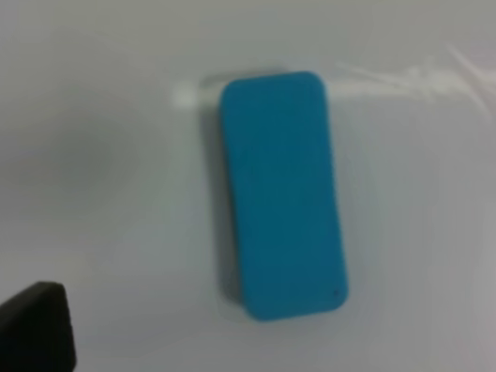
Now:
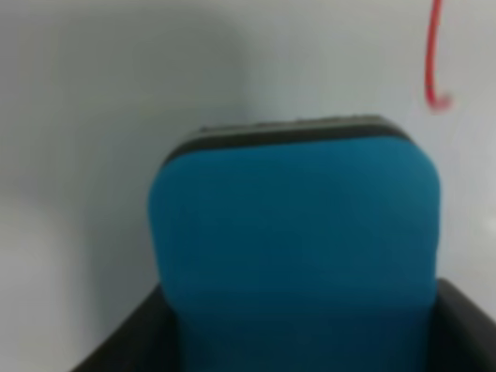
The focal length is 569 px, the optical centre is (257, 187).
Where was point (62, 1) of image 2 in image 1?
out of view
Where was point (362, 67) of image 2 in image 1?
out of view
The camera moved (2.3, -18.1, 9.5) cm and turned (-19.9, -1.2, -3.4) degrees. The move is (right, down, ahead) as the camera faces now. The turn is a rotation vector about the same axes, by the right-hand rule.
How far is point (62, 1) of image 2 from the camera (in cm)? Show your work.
In image 1: out of view, so can't triangulate
Estimated depth ≈ 13.9 cm
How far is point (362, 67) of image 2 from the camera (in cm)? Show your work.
In image 1: out of view, so can't triangulate
Estimated depth ≈ 14.7 cm
